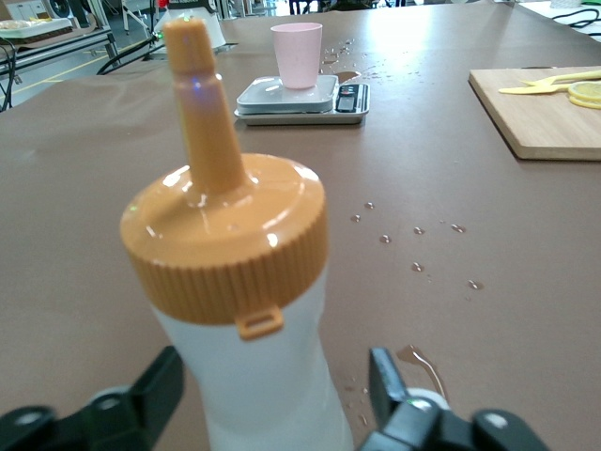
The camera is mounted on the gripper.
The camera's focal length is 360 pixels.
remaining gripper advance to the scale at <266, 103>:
39.8 centimetres
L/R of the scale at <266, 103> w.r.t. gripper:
left
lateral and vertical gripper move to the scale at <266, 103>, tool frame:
left: 4.0 centimetres; up: 19.7 centimetres
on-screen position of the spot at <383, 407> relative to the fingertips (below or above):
below
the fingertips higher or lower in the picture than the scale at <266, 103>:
lower
